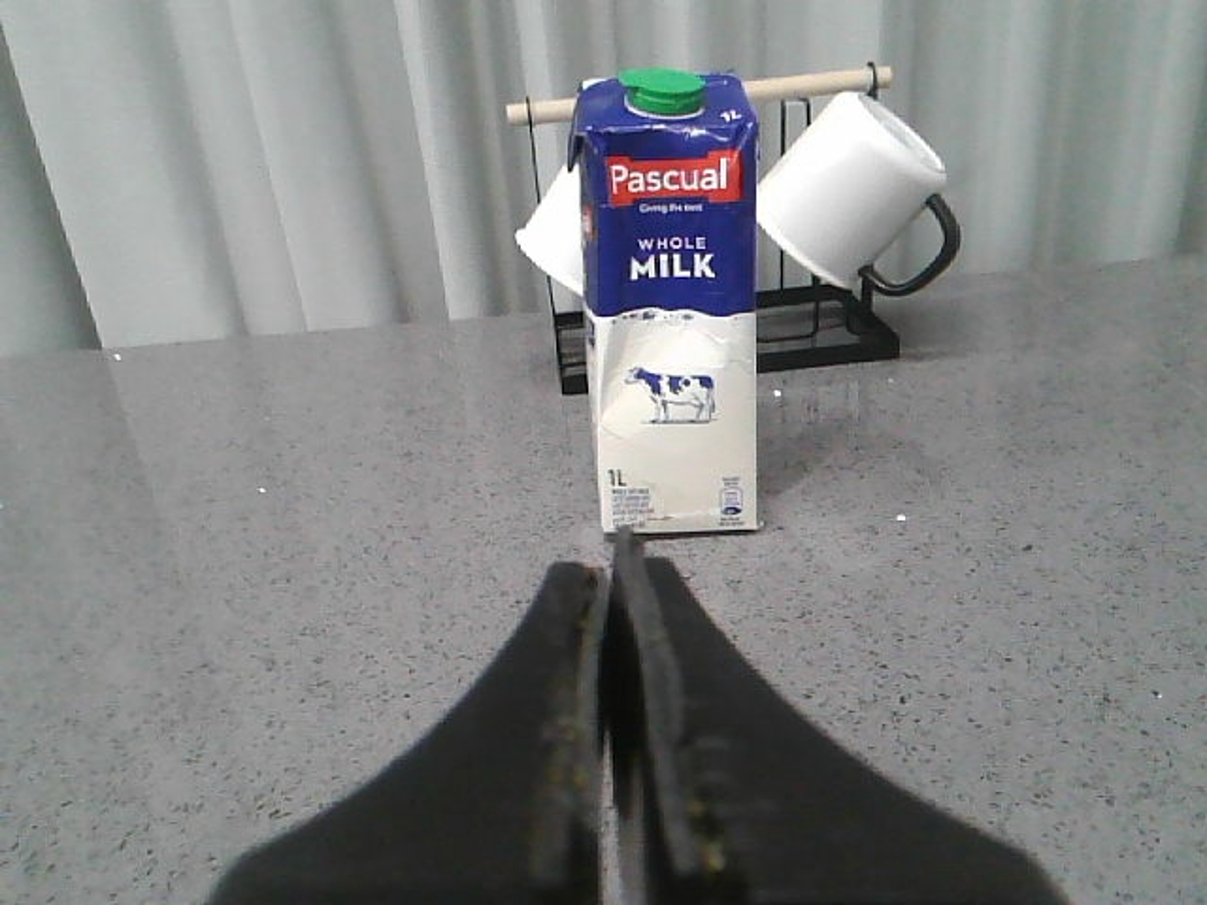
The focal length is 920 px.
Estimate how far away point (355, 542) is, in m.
0.469
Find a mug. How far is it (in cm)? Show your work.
Location: (860, 174)
Endpoints: (811, 272), (924, 142)
Size in pixels = sqrt((924 - 811)**2 + (272 - 142)**2) = 172 px
Physical size ~ 10.3 cm
Depth = focal length * physical size / size in pixels = 920 * 10.3 / 172 = 55.1 cm
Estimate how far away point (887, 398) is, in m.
0.563
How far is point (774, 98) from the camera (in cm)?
60.2
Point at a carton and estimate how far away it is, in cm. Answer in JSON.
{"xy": [664, 142], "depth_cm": 36.7}
